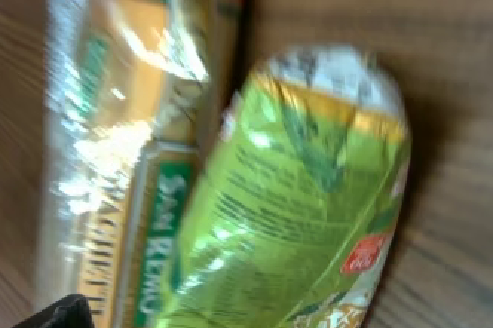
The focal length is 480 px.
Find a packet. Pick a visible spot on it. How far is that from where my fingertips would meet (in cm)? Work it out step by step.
Where the fingertips would meet: pixel (297, 325), depth ~ 9.5 cm
Packet: pixel (288, 226), depth ~ 12.1 cm
Forward = object depth - fingertip depth = 12.1 - 9.5 = 2.6 cm
Right of the fingertips ~ -0.2 cm
Down from the fingertips ~ -1.6 cm
Straight-line distance = sqrt(forward**2 + right**2 + down**2) = sqrt(2.6**2 + (-0.2)**2 + (-1.6)**2) = 3.1 cm
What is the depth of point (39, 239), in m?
0.302
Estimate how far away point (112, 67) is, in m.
0.164
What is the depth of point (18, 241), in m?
0.319
